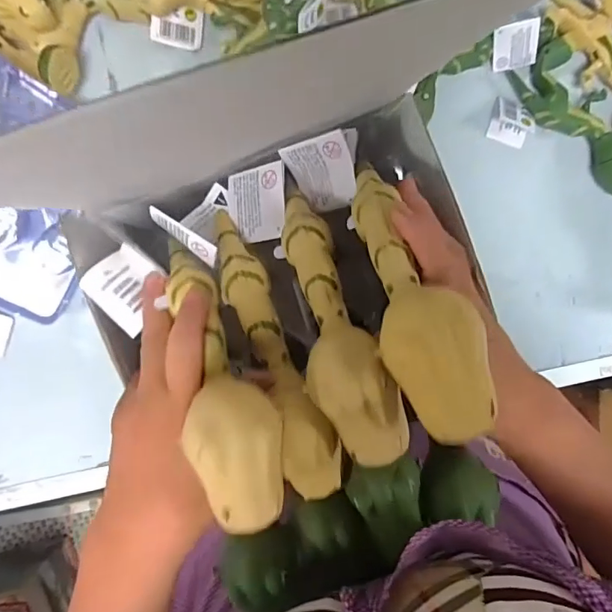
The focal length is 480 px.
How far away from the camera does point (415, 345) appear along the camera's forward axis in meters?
0.207

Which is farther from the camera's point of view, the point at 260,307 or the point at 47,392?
the point at 47,392

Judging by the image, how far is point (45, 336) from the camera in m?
0.560

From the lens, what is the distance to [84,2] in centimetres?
53.7

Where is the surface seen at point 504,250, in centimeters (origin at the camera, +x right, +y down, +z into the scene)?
(24.7, -6.2, 61.1)

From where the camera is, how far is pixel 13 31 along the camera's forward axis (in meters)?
0.515

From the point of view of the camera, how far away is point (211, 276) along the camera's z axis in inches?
12.32

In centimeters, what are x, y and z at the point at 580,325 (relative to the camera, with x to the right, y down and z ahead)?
(34.0, 3.0, 59.1)

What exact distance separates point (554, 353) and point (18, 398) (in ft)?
2.118

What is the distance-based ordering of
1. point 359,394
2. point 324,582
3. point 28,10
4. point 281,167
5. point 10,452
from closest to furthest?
point 359,394, point 324,582, point 281,167, point 28,10, point 10,452

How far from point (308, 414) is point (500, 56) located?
1.670 ft

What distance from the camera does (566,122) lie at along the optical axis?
1.865 ft

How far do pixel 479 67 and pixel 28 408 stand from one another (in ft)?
2.146

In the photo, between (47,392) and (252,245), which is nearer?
(252,245)

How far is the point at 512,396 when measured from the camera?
29.3cm

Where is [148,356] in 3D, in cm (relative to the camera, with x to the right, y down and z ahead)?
(-9.5, 3.4, 29.4)

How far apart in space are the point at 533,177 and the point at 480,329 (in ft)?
1.452

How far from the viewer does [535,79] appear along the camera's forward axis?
58.6 centimetres

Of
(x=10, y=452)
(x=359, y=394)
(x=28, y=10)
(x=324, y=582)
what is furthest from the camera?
(x=10, y=452)

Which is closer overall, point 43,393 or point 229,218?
point 229,218

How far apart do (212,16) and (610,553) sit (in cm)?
59.6

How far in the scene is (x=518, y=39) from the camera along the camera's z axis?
56.2cm

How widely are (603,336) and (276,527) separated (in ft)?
1.659
